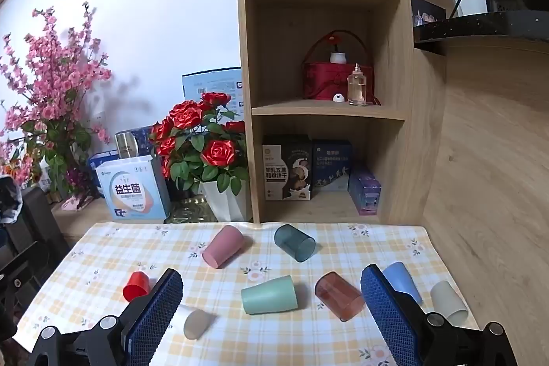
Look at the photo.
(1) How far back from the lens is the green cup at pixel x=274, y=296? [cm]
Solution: 44.9 cm
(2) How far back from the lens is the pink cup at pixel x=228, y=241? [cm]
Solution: 60.7 cm
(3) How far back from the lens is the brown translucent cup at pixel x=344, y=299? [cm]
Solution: 42.2 cm
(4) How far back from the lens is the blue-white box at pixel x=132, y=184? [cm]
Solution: 79.0 cm
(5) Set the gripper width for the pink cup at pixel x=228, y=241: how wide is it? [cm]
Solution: 6.5 cm
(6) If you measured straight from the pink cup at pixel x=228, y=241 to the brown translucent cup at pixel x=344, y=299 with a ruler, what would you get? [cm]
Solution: 31.9 cm
